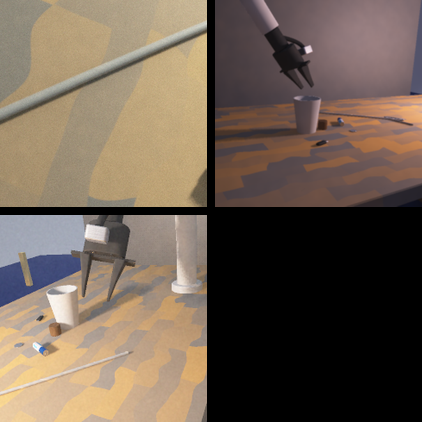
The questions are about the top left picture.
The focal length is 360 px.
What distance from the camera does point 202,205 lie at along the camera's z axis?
0.218 meters

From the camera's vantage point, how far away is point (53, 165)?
0.665 feet

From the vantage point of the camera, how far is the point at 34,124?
0.677ft

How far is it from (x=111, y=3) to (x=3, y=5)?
0.228ft

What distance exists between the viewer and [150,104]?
0.228 m

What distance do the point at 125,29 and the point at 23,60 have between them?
0.070m

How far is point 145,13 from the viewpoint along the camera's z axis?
0.246 metres

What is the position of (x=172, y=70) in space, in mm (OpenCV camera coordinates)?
(46, -22, 239)

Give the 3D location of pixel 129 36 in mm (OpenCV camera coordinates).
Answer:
(17, -44, 238)

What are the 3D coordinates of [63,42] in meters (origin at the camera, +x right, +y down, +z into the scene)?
(-0.025, -0.038, 0.225)

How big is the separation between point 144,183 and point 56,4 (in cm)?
12.4

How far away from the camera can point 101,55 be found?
22.9cm

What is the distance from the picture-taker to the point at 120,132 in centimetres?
21.8

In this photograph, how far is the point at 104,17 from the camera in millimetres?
237

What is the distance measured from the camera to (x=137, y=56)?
0.751ft
